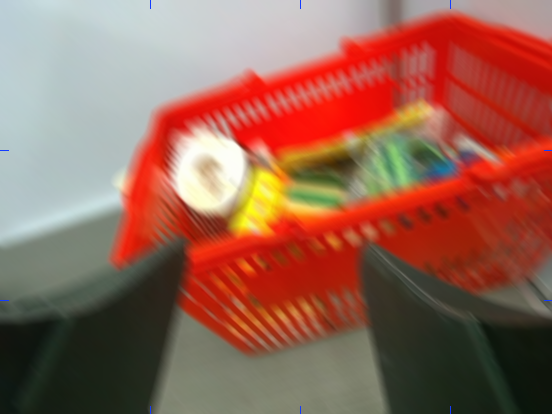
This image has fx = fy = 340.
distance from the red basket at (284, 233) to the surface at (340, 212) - 46 mm
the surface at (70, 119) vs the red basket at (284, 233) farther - The surface at (70, 119)
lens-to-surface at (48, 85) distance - 638 mm
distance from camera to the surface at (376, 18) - 642 mm
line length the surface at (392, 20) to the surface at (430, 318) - 675 mm
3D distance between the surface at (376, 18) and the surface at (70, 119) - 639 mm
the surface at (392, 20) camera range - 617 mm
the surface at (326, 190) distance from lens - 387 mm
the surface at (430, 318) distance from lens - 80 mm
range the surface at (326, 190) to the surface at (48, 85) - 592 mm
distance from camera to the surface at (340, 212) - 255 mm
